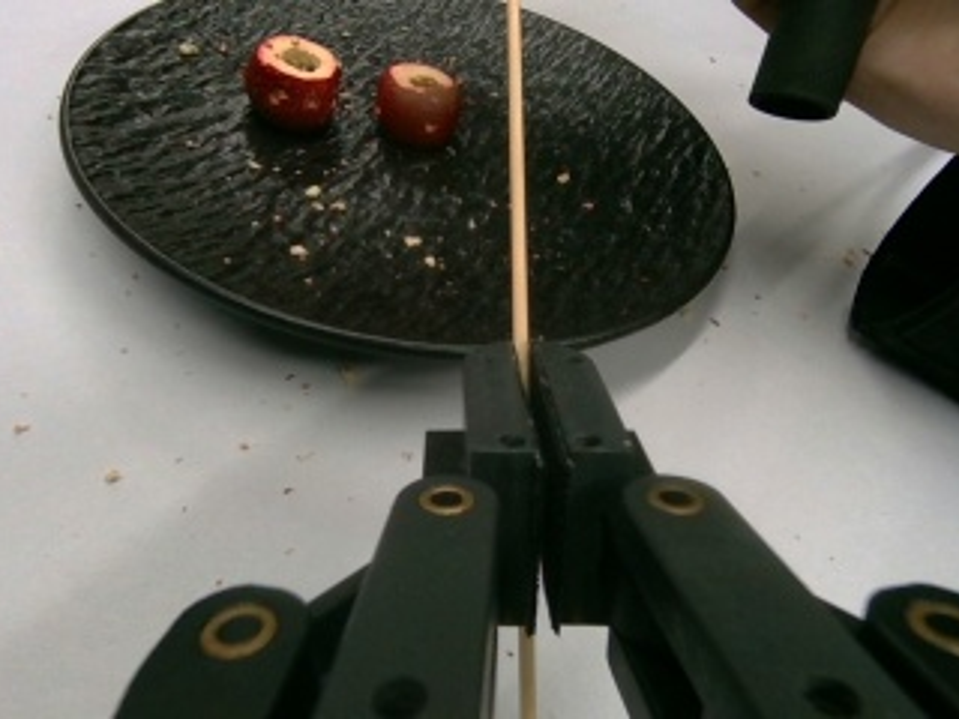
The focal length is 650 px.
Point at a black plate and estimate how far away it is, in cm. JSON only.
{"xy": [196, 181], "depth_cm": 18.0}
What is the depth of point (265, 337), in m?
0.17
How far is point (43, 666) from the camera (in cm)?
11.2
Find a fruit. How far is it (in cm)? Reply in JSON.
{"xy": [295, 67], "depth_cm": 20.2}
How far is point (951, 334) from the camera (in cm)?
18.3
